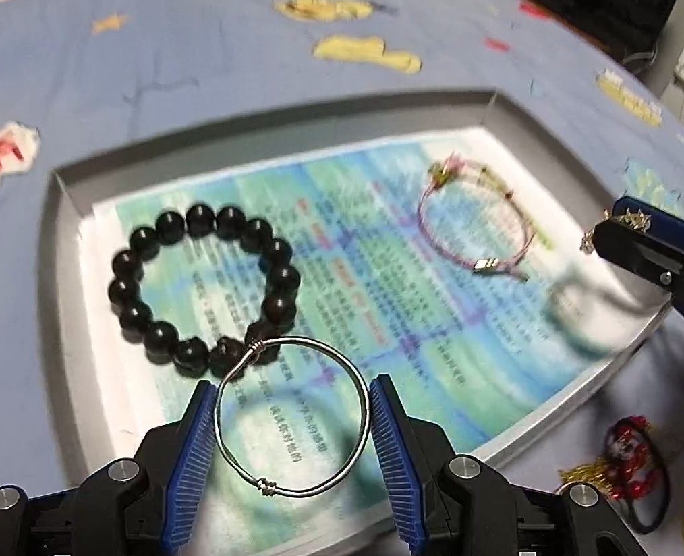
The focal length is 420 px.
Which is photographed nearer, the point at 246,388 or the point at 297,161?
the point at 246,388

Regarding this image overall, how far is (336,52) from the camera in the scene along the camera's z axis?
12.96 inches

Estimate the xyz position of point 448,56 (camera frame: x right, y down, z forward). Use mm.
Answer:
(116, -228, 378)

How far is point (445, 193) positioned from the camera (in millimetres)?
238

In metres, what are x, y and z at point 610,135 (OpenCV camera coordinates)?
(0.294, -0.152, 0.363)

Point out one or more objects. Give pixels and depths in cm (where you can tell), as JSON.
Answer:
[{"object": "black bead bracelet", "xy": [125, 287]}, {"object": "pink cord bracelet", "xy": [489, 264]}, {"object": "grey tray", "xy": [66, 206], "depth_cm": 16.8}, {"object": "silver wire bangle", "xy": [360, 409]}, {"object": "red bead hair tie", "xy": [630, 450]}]

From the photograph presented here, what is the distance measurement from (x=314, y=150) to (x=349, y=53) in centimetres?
16.1

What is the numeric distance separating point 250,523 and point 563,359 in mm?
160

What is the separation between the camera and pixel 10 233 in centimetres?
16.7

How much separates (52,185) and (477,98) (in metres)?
0.270

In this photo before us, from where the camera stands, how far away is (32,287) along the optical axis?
155 mm

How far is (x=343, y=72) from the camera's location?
307mm

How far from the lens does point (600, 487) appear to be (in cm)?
14.6

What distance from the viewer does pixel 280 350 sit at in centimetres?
16.3

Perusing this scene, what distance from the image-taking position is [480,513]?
0.063m

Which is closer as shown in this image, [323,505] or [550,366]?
[323,505]

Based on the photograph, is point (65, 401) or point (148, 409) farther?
point (148, 409)

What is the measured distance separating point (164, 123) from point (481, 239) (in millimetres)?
203
